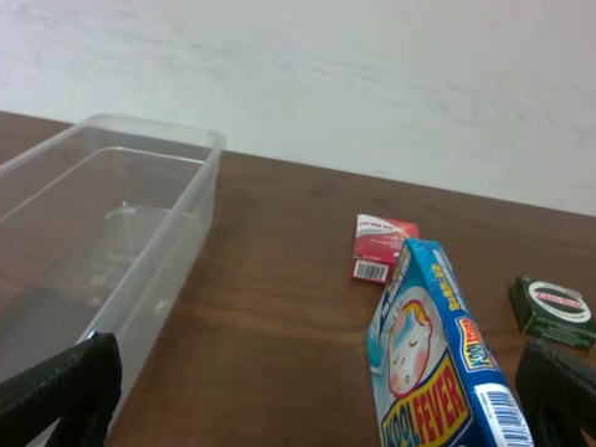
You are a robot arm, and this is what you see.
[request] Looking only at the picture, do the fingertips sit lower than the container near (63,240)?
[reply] Yes.
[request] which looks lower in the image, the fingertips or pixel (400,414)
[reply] Pixel (400,414) is lower in the image.
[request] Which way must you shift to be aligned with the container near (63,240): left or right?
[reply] My answer: left.
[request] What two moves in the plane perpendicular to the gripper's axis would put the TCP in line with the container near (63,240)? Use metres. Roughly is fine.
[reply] It's 0.23 metres to the left and 0.09 metres down in the gripper's frame.
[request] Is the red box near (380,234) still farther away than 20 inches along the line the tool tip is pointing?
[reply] No
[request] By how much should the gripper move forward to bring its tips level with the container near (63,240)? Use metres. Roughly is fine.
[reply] That'd be 0.25 metres.
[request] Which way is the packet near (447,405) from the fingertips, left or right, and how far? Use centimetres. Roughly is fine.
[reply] 6 centimetres to the right, more or less.
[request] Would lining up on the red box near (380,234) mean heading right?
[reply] Yes
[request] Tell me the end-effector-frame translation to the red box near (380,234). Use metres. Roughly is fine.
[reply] Using the gripper's own axes, the move from the fingertips to the red box near (380,234) is 0.06 metres to the right, 0.11 metres down and 0.30 metres forward.
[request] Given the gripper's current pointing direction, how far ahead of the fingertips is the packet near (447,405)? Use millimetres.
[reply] About 69 millimetres, forward only.
